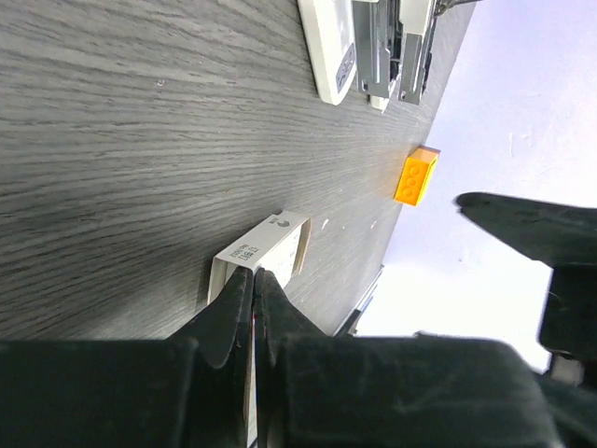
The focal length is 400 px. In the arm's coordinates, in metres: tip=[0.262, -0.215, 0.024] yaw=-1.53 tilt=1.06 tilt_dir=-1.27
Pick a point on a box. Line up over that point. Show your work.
Box: at (270, 247)
Spot straight below the gripper: (217, 261)
Error right in the picture: about 0.013 m
Error up in the picture: about 0.004 m
Picture right, in the arm's axes = (cos(yaw), sin(yaw)) = (cos(-1.53), sin(-1.53)) = (0.041, -0.999)
Picture up, in the arm's axes = (-sin(yaw), cos(yaw)) = (0.999, 0.041)
Move = error right * picture right + error up * picture up = 0.013 * (0.041, -0.999) + 0.004 * (0.999, 0.041) = (0.005, -0.013) m
New position = tip + move = (0.262, -0.215) + (0.005, -0.013) = (0.267, -0.228) m
Length of the move = sqrt(0.005^2 + (-0.013)^2) = 0.014 m
Lined up before the move (within 0.02 m)? 0.014 < 0.02, so yes
